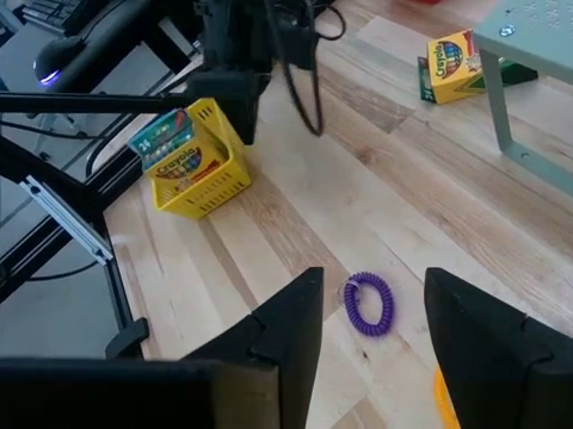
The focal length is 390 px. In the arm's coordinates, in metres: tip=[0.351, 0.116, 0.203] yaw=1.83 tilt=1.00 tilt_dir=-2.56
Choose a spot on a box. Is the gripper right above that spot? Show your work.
Box: at (450, 75)
Spot straight below the gripper: (485, 388)
Offset right in the picture ≈ 0.025 m (as if seen from straight overhead; perspective puts the point's pixel left of the landing spot)
Offset up in the picture ≈ 0.289 m
Picture right, in the arm's axes = (cos(yaw), sin(yaw)) = (cos(1.83), sin(1.83)) = (-0.256, 0.967)
Picture up, in the arm's axes = (-sin(yaw), cos(yaw)) = (-0.967, -0.256)
Move = offset right × picture right + offset up × picture up = 0.025 × (-0.256, 0.967) + 0.289 × (-0.967, -0.256) = (-0.286, -0.050) m
Target = tip + move = (0.351, 0.116) + (-0.286, -0.050) = (0.065, 0.066) m
Distance to move = √((-0.286)² + (-0.050)²) = 0.290 m
Lined up (within 0.02 m)? 0.290 ≥ 0.02, so no
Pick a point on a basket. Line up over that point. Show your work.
Basket: at (192, 201)
Spot straight below the gripper: (485, 388)
Offset right in the picture ≈ -0.290 m
Offset up in the picture ≈ 0.218 m
Picture right, in the arm's axes = (cos(yaw), sin(yaw)) = (cos(1.83), sin(1.83)) = (-0.256, 0.967)
Picture up, in the arm's axes = (-sin(yaw), cos(yaw)) = (-0.967, -0.256)
Move = offset right × picture right + offset up × picture up = -0.290 × (-0.256, 0.967) + 0.218 × (-0.967, -0.256) = (-0.137, -0.336) m
Target = tip + move = (0.351, 0.116) + (-0.137, -0.336) = (0.214, -0.220) m
Distance to move = √((-0.137)² + (-0.336)²) = 0.363 m
Lined up before the move (within 0.02 m)? 0.363 ≥ 0.02, so no
